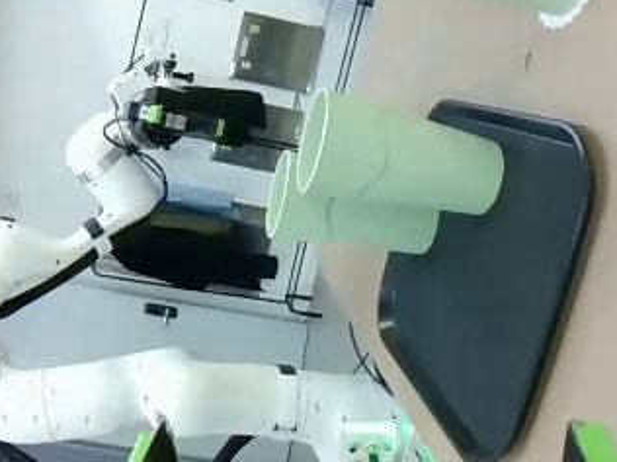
- nearest pick (the surface at (483, 285), the surface at (63, 176)): surface at (483, 285)
- the surface at (63, 176) to the surface at (205, 47) dist (feet): 3.8
- d(the surface at (473, 402), the surface at (186, 192)) (feet): 12.6
- farther target (the surface at (186, 192), the surface at (473, 402)): surface at (186, 192)
- range to the surface at (264, 318) (feet): 14.7
- the surface at (145, 324) distance from viewpoint (feet): 14.3
- the surface at (205, 47) observed depth (feet): 13.5
